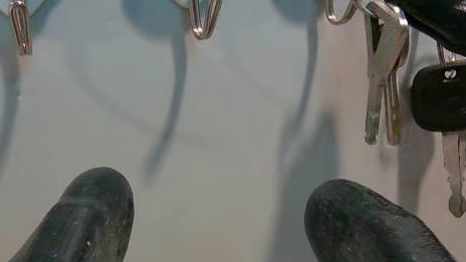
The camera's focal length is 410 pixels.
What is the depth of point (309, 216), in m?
0.102
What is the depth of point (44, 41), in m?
0.140
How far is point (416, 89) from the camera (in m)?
0.202
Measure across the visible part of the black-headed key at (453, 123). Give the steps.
True size ~ 8.0 cm
Edge pixels: (453, 62), (453, 213)
Size in the image = 213 - 62 = 151 px
